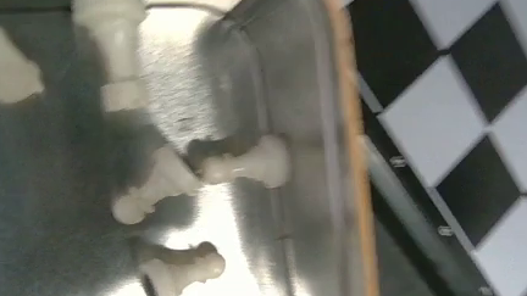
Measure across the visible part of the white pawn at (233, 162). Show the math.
Real size ≈ 2.4 cm
Endpoints: (204, 162), (289, 162)
Size in the image = 289 − 204 = 85 px
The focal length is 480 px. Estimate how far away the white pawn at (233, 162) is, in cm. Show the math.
Depth = focal length × real size ÷ size in the image = 480 × 2.4 ÷ 85 = 13.6 cm
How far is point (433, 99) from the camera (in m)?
0.16
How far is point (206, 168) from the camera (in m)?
0.13
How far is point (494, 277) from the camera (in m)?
0.18
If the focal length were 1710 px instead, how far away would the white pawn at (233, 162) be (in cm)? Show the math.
Depth = focal length × real size ÷ size in the image = 1710 × 2.4 ÷ 85 = 48.3 cm
